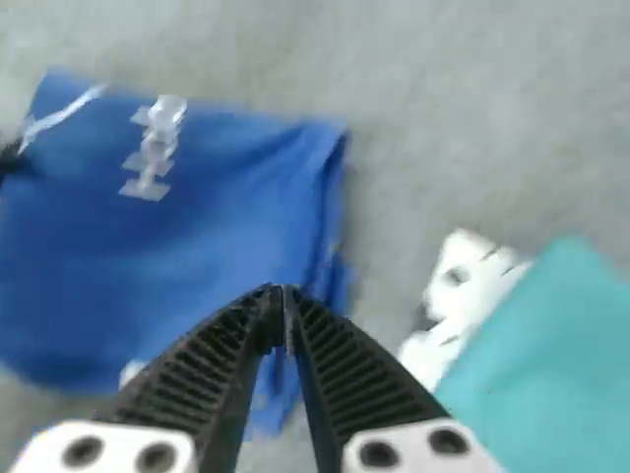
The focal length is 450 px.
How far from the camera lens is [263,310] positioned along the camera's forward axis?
11.9 centimetres

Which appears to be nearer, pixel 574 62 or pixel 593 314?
pixel 593 314

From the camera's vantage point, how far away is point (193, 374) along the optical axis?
9.3 cm

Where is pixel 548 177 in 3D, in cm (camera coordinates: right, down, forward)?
(12.8, -2.9, 24.0)

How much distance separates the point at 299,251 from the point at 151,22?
13.7cm

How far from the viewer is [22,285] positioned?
22.3 centimetres

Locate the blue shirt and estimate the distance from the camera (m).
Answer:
(149,247), 0.227 m

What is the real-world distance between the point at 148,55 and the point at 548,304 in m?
0.227

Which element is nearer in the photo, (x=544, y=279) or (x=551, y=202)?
(x=544, y=279)

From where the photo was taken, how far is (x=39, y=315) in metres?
0.224

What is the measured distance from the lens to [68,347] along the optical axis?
22.6 centimetres

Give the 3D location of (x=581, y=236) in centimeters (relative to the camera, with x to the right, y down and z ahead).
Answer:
(14.7, 0.2, 24.3)

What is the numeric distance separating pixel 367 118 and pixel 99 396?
0.200 meters

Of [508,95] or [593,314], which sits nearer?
[593,314]

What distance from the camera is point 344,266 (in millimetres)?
234

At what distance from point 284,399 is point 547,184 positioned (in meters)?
0.180

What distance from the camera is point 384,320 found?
23.9cm

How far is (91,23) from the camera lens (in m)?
0.224
